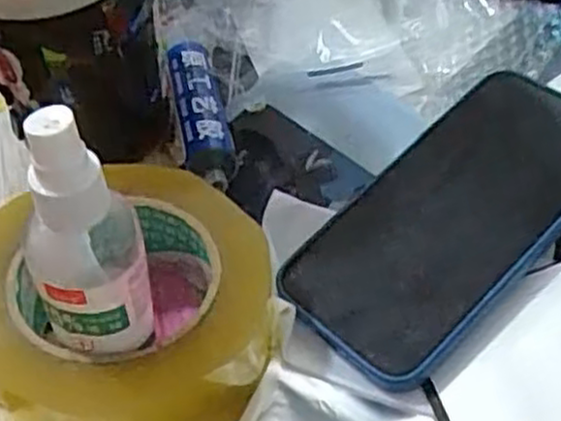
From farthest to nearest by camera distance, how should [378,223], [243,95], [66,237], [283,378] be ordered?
[243,95]
[378,223]
[283,378]
[66,237]

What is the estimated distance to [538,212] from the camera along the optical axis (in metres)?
0.32

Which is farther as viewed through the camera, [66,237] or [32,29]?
[32,29]

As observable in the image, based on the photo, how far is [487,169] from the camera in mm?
345

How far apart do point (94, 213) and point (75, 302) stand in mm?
34

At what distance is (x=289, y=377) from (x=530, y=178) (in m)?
0.14

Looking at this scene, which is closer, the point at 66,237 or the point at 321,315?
the point at 66,237

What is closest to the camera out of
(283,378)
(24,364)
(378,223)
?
(24,364)

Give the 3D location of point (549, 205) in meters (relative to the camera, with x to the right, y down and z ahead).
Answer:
(0.116, -0.002, 0.324)

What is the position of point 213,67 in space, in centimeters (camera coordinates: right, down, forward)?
(-3.6, -7.8, 41.5)

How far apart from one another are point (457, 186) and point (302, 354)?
0.10m

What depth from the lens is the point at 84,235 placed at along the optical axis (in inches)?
9.63

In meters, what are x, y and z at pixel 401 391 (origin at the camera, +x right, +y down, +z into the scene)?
(0.048, 0.072, 0.301)

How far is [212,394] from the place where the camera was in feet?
0.97

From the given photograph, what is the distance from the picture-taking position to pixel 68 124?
0.22m

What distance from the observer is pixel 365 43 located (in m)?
0.42

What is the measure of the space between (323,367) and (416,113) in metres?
0.15

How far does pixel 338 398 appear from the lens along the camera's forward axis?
0.996ft

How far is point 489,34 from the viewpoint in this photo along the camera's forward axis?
42.0cm

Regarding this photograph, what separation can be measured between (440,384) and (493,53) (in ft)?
0.65

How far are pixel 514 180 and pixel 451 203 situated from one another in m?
0.03

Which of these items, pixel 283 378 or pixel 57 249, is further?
pixel 283 378

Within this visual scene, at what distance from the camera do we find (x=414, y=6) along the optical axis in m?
0.44
